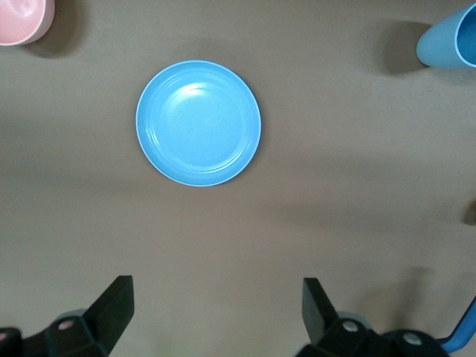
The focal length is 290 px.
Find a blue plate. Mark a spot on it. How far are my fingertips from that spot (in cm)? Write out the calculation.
Where the fingertips would meet: pixel (220, 284), depth ≈ 16.4 cm
Blue plate: pixel (198, 123), depth ≈ 46.8 cm
Ahead = object depth - fingertip depth = 46.8 - 16.4 = 30.4 cm
Right of the fingertips ≈ -5.6 cm
Down from the fingertips ≈ -15.2 cm
Distance = sqrt(ahead^2 + right^2 + down^2) = sqrt(30.4^2 + (-5.6)^2 + (-15.2)^2) = 34.4 cm
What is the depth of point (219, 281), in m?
0.56
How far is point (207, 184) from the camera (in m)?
0.49
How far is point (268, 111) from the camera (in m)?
0.47
